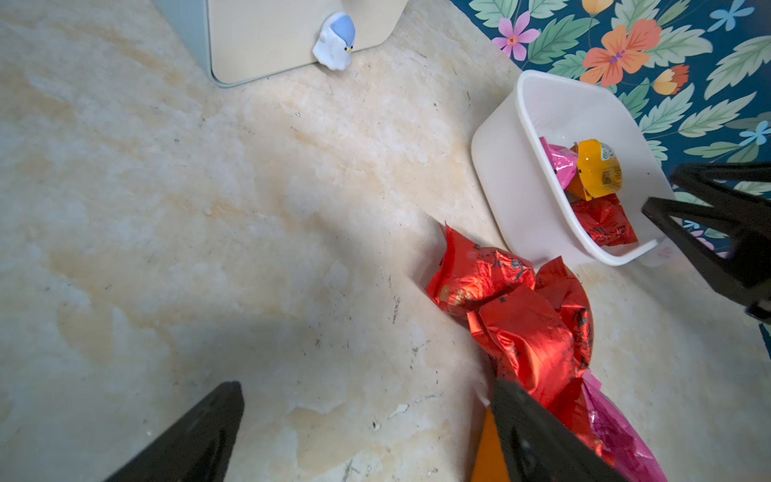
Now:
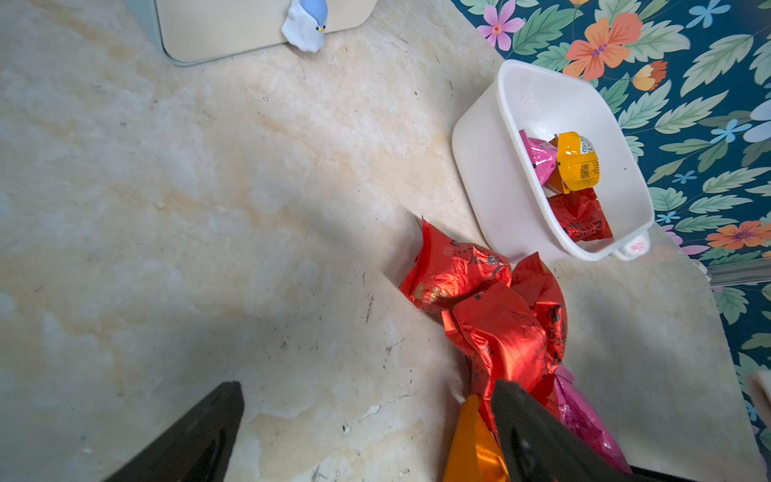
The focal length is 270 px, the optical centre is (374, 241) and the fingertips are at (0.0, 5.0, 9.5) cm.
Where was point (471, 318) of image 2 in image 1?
[496, 320]
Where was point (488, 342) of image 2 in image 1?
[515, 343]
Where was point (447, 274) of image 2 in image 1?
[471, 277]
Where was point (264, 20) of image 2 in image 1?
[297, 43]
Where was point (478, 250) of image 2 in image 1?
[501, 254]
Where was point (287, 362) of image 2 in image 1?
[321, 359]
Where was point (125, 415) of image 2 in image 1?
[180, 402]
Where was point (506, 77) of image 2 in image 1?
[525, 87]
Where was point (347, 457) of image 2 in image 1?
[377, 453]
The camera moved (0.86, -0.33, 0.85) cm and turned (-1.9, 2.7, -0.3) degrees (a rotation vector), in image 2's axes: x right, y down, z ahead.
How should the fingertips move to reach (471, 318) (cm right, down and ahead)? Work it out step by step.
Same point in image 1: (496, 320)
Lens distortion: small
Without the rotation = (496, 320) rotated by (1.9, -2.7, 0.3) degrees = (480, 310)
Parallax in x = 480 − 471 = 9 px, too small to triangulate
Estimated depth ≈ 16.3 cm
Right of the camera ≈ 5.9 cm
Down from the camera ≈ 4.3 cm
Offset = (right, down, depth) − fingertips = (5.9, 4.3, 16.3) − (0.0, 5.0, 9.5) = (5.9, -0.7, 6.8) cm
Would closing now pinch that exact spot? no
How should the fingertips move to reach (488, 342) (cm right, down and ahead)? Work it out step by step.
Same point in image 1: (515, 343)
Lens distortion: small
Without the rotation = (515, 343) rotated by (1.9, -2.7, 0.3) degrees = (497, 331)
Parallax in y = 331 − 342 = -11 px
Pixels from centre = 331 − 241 = 90 px
Depth = (focal length × move down − pixels from centre × move ahead) / parallax = (270 × (-0.33) − 90 × 0.85) / (-11) = (-89.1 − 76.5) / (-11) = -165.6 / (-11) = 15.1 cm
Right of the camera ≈ 6.4 cm
Down from the camera ≈ 5.3 cm
Offset = (right, down, depth) − fingertips = (6.4, 5.3, 15.1) − (0.0, 5.0, 9.5) = (6.4, 0.3, 5.6) cm
Would closing now pinch that exact spot? no
